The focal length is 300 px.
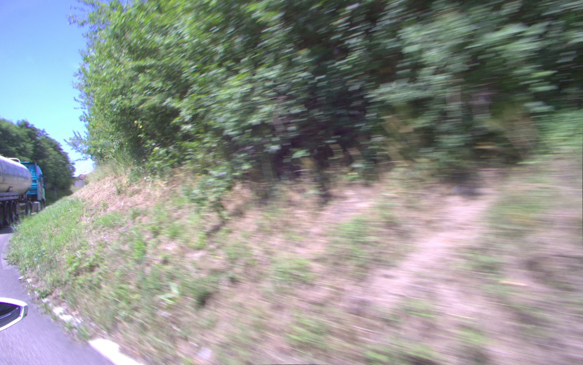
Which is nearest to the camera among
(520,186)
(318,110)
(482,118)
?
(520,186)

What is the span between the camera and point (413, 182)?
281 cm

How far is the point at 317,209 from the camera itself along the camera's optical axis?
10.6 feet

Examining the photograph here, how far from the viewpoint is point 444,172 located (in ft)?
9.37

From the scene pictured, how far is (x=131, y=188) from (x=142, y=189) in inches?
29.0

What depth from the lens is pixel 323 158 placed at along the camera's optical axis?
397cm

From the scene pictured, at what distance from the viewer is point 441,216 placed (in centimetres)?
244

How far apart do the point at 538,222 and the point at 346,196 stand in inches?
66.6

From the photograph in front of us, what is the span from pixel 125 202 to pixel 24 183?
55.9 ft

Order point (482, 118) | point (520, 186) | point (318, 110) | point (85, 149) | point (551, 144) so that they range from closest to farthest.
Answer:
point (520, 186), point (551, 144), point (482, 118), point (318, 110), point (85, 149)

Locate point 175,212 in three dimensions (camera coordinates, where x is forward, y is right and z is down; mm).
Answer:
(4835, -1887, 382)

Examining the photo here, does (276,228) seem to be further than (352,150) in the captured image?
No

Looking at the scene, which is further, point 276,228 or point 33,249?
point 33,249

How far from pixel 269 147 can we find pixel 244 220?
944 millimetres

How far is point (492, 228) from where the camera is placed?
1993mm

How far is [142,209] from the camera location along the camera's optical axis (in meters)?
5.64

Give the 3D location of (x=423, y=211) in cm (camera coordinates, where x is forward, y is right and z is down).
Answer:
(251, 110, 19)

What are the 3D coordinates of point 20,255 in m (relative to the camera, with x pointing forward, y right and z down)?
(6.67, -6.07, 1.44)

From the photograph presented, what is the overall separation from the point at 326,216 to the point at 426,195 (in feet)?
3.30

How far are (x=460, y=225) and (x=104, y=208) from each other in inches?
303

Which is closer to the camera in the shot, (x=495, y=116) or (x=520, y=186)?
(x=520, y=186)

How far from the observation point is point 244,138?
162 inches

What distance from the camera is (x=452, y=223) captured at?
7.68ft
